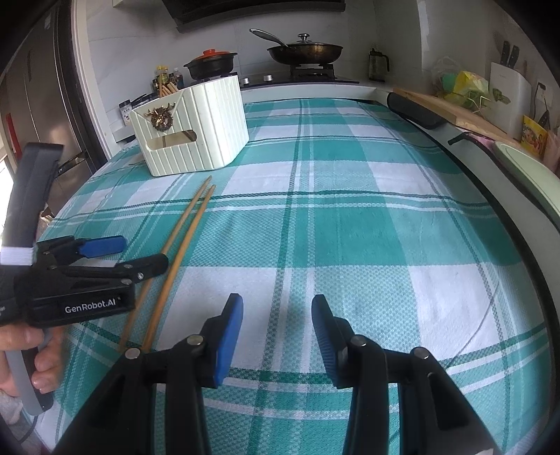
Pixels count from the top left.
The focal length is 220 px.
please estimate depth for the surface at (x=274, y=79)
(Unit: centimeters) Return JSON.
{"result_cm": 67.4}
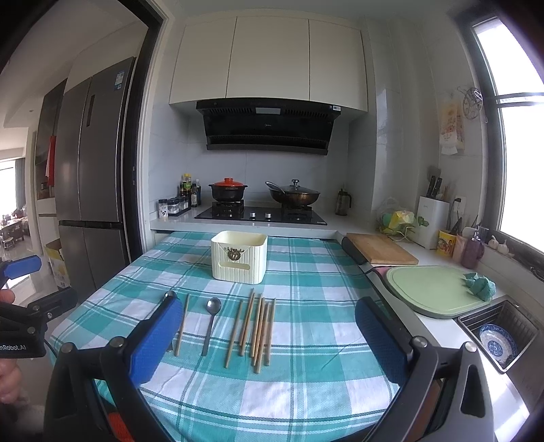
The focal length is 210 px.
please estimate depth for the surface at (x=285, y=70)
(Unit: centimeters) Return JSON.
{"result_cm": 97.1}
